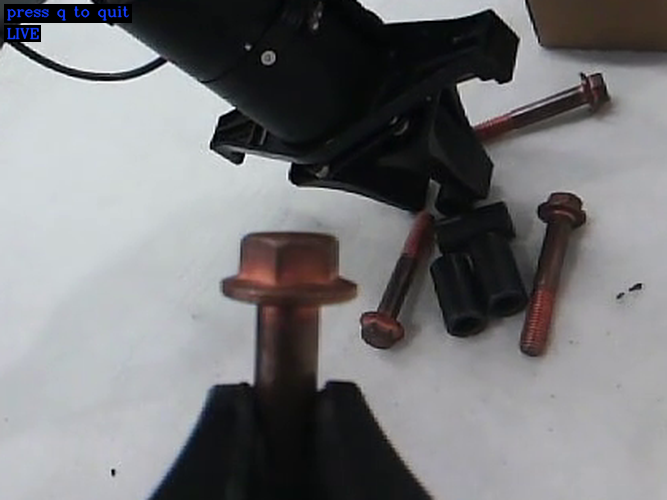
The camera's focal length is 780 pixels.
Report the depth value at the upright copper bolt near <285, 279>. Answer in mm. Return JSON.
{"estimate_mm": 107}
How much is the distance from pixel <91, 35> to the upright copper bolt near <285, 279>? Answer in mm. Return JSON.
{"estimate_mm": 619}
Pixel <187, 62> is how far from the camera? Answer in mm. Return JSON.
{"estimate_mm": 275}
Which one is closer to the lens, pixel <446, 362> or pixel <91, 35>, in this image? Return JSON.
{"estimate": "pixel <446, 362>"}
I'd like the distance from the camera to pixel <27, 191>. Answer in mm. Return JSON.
{"estimate_mm": 555}
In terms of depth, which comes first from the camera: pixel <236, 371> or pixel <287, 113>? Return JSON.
{"estimate": "pixel <287, 113>"}
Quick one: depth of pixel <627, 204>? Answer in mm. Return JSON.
{"estimate_mm": 352}
